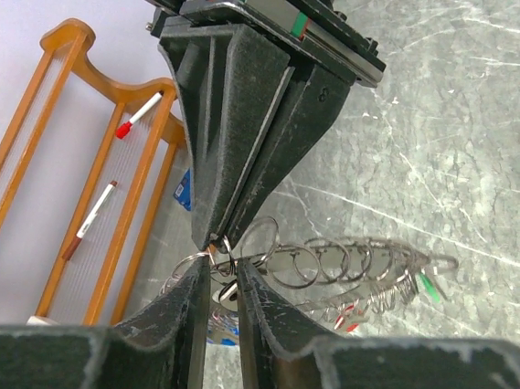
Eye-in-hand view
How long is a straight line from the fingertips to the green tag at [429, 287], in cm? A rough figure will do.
32
